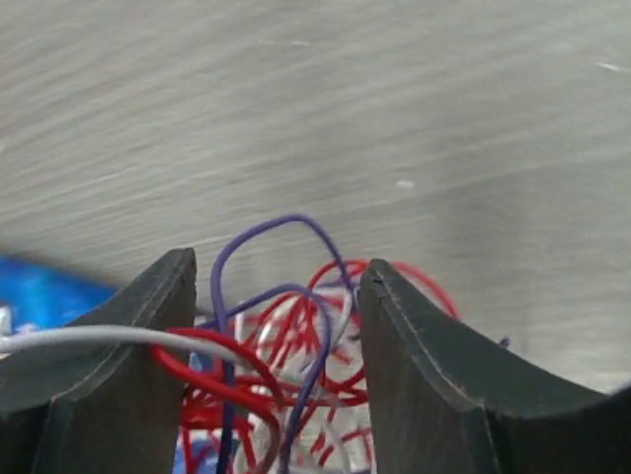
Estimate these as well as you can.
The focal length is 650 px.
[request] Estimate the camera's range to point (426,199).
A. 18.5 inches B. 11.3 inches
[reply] B
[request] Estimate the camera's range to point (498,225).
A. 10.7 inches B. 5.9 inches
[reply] A
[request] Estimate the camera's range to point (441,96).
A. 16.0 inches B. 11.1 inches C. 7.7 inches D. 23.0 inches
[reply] B
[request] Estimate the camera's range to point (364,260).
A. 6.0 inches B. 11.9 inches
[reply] B
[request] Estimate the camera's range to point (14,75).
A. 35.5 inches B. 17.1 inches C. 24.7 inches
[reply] B
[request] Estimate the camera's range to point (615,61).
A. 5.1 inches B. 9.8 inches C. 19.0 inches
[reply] B
